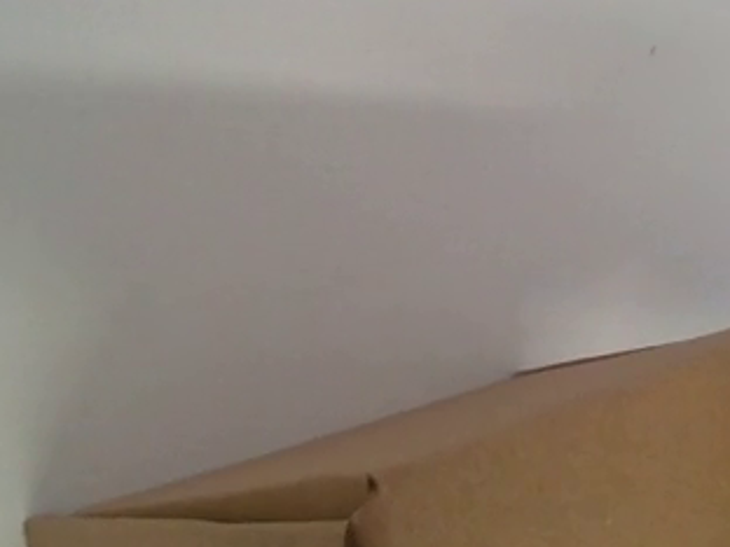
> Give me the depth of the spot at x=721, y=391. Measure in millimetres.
about 159 mm
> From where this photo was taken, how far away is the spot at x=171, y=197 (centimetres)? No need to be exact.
about 21 cm
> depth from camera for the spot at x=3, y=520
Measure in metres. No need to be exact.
about 0.18 m
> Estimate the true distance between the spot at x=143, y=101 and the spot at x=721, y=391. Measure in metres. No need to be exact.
about 0.14 m
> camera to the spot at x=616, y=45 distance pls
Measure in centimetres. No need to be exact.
about 34 cm
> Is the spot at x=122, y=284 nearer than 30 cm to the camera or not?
yes
